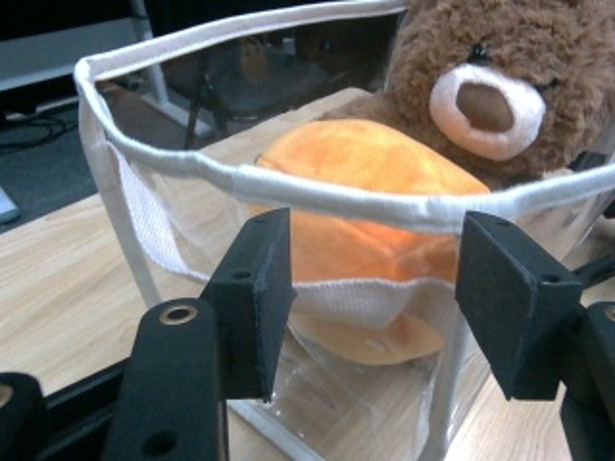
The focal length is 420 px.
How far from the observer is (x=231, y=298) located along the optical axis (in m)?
0.076

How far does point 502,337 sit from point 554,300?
0.015 metres

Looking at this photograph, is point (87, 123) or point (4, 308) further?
point (4, 308)

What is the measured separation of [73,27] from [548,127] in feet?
6.139

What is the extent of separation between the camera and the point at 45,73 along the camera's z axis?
64.38 inches

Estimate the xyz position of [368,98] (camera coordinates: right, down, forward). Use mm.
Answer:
(44, -94, 295)

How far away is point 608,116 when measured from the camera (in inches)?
9.03

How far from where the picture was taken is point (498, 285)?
3.24 inches

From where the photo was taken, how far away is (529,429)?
0.874ft

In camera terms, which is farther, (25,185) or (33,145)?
(33,145)

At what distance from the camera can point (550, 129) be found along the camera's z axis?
0.720 ft

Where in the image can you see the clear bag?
(220, 173)

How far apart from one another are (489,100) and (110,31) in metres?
1.883

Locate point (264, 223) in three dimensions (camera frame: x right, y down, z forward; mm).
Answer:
(-10, -2, 100)

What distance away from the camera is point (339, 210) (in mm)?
113

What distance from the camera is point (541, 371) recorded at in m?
0.075

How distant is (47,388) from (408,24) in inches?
13.71
